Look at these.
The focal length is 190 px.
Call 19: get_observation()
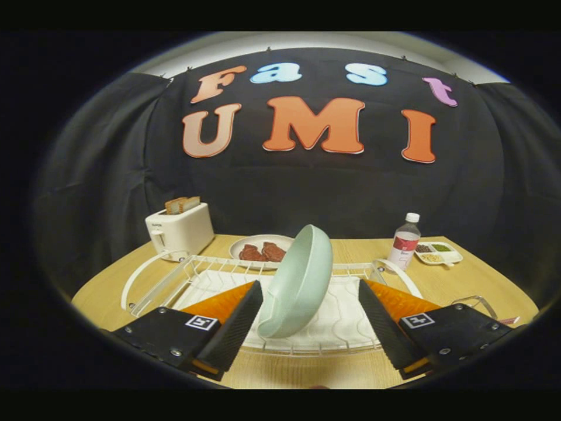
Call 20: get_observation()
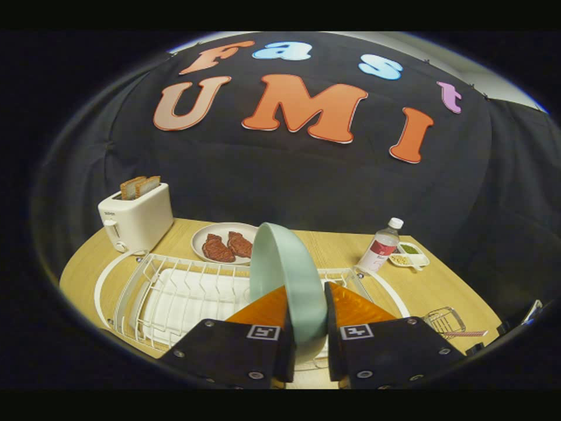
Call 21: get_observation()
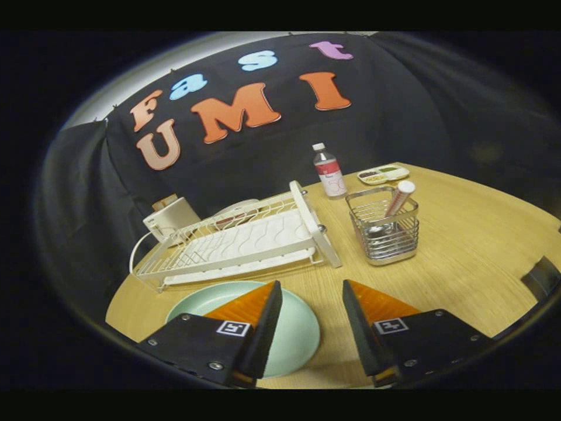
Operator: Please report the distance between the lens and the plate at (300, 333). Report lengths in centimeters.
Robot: 16.5cm from the camera.
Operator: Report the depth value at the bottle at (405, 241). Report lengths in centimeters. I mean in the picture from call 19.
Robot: Roughly 33.7cm.
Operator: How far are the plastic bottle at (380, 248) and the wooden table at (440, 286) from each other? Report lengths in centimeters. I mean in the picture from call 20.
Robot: 27.0cm or so.
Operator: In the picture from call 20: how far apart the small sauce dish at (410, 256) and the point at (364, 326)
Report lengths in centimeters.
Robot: 57.1cm or so.
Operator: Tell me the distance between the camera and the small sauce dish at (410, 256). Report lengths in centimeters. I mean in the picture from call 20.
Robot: 48.8cm or so.
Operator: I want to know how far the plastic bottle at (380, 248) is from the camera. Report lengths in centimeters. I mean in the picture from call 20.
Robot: Around 35.9cm.
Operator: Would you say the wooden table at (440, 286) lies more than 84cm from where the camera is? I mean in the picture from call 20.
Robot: no
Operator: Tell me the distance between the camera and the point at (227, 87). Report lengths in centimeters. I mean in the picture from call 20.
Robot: Its depth is about 45.7cm.
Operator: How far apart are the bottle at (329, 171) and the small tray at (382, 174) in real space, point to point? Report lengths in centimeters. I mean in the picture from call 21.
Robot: Somewhere around 20.5cm.
